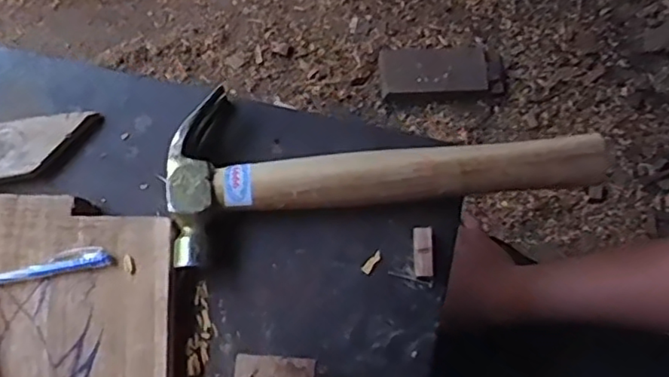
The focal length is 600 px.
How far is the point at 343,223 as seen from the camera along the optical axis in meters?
0.415

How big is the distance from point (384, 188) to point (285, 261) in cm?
8.5

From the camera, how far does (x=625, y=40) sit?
4.214 feet

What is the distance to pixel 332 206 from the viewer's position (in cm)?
40.5

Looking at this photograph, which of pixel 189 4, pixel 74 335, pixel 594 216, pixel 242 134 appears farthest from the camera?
pixel 189 4

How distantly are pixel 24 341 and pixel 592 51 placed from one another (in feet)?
4.030

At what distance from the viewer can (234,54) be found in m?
1.267

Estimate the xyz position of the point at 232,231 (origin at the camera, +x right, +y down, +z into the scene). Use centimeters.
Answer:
(-7.0, 3.0, 41.4)

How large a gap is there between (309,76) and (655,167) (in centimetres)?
72.2

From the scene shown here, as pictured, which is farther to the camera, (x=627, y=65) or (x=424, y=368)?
(x=627, y=65)

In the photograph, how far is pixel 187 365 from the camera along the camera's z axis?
1.308 ft

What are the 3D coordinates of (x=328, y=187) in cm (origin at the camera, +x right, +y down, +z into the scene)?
(-0.4, -0.1, 39.9)

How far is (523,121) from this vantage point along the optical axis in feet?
4.072

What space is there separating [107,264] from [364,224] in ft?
0.568

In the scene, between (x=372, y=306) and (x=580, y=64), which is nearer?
(x=372, y=306)

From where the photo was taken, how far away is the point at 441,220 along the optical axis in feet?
1.356

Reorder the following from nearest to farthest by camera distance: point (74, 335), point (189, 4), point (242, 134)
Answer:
point (74, 335) → point (242, 134) → point (189, 4)

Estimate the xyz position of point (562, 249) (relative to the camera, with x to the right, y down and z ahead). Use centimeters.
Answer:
(43.9, 11.7, 115.8)

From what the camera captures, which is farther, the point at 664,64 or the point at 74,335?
the point at 664,64

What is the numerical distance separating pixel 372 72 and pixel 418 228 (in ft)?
2.921

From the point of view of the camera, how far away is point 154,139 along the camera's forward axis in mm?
441

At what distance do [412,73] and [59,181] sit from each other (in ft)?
2.961

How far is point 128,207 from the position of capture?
0.430 meters
